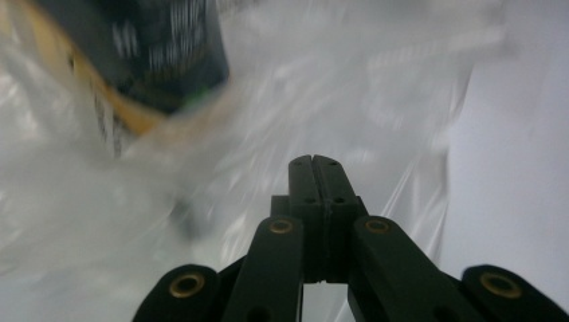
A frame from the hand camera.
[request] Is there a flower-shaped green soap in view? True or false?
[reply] false
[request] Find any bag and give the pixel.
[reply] [373, 116]
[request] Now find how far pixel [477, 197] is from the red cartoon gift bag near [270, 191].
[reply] not in frame
